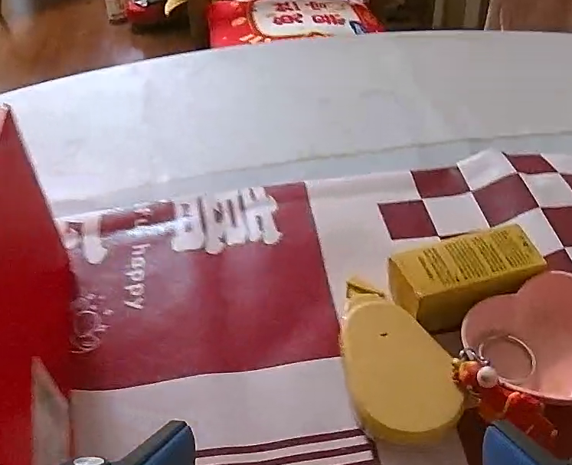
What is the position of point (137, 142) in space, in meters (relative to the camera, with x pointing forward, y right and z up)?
(0.398, -0.106, 0.065)

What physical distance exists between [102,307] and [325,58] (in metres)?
0.294

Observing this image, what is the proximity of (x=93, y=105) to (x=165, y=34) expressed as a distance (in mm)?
2044

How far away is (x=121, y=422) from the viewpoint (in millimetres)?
239

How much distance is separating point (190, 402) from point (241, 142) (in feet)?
0.653

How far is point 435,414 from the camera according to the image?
8.50 inches

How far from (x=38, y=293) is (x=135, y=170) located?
0.506 ft

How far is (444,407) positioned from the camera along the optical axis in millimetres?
218

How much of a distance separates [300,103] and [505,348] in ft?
0.815

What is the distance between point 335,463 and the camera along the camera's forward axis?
0.721 ft

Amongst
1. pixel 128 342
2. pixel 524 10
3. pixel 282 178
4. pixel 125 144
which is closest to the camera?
pixel 128 342

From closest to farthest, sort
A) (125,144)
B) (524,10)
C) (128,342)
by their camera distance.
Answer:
1. (128,342)
2. (125,144)
3. (524,10)

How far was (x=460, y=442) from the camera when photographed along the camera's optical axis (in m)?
0.222

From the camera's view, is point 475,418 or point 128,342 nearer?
point 475,418

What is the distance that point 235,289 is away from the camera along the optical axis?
0.292 metres

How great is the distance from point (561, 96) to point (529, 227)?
194mm

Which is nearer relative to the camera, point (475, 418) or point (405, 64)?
point (475, 418)

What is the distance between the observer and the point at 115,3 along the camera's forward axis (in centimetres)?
242.3

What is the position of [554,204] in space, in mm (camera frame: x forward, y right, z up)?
(313, 157, 19)

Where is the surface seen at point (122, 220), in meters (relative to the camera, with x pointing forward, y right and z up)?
(0.336, -0.098, 0.009)

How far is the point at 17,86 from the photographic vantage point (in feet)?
6.947

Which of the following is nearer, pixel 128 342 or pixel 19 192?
pixel 19 192

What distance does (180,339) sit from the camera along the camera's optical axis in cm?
27.1
